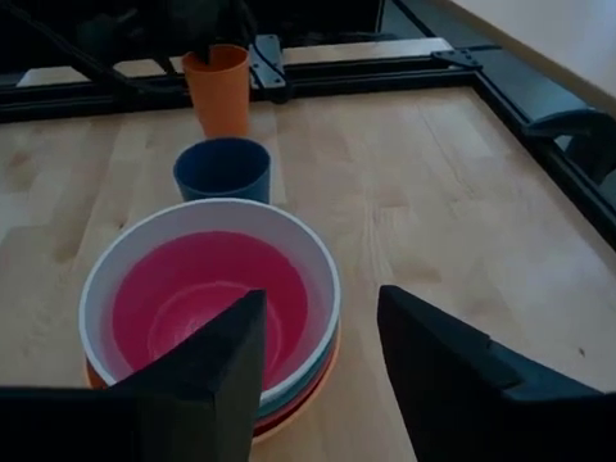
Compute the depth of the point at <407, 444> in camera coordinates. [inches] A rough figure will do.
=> approximately 11 in
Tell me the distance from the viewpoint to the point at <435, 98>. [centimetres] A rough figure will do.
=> approximately 63 cm
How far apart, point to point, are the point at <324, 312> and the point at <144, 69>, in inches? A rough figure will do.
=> approximately 24 in
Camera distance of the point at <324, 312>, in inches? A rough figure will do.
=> approximately 10 in
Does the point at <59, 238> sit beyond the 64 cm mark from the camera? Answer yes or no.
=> no
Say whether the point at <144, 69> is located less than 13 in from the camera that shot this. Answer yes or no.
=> no
